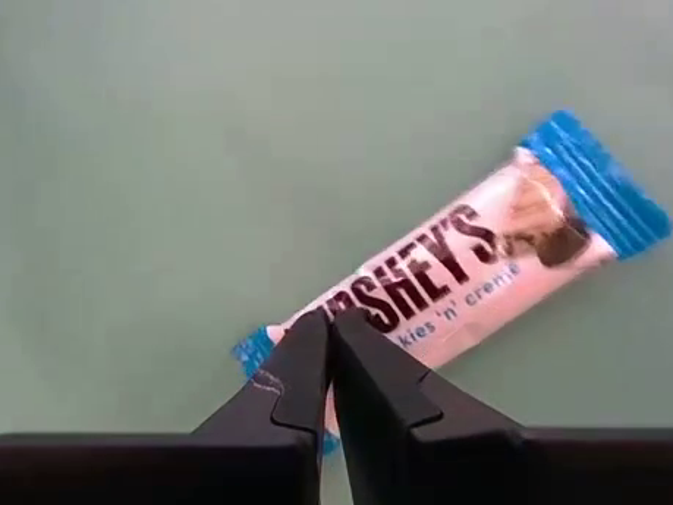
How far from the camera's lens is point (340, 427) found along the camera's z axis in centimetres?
9.6

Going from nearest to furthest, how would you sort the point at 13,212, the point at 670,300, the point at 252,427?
the point at 252,427 < the point at 670,300 < the point at 13,212

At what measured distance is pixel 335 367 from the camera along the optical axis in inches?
3.65

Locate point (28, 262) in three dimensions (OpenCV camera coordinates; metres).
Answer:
(-0.089, 0.003, 0.130)

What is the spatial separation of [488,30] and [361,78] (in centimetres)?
3.2

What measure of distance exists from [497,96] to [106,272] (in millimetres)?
110

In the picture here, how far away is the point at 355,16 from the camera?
12.2cm

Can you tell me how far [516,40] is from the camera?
117 mm

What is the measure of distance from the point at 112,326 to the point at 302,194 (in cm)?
6.3

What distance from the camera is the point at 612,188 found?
4.44 inches

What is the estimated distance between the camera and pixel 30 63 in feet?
0.439

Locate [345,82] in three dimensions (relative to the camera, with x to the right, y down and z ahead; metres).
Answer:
(0.002, -0.043, 0.122)

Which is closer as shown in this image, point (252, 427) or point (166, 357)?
point (252, 427)

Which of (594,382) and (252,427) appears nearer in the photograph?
(252,427)

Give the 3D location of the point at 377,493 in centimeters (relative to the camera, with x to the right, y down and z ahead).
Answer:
(0.6, 3.7, 7.4)

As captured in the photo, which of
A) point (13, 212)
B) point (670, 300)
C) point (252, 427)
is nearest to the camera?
point (252, 427)

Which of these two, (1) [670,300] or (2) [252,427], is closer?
(2) [252,427]

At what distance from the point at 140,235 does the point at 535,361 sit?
0.104 m

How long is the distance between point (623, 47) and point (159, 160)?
0.381 feet

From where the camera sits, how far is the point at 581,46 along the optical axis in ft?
0.378

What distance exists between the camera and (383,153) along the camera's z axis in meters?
0.119

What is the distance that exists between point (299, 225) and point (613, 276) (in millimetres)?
73

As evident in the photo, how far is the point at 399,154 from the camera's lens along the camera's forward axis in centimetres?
11.9
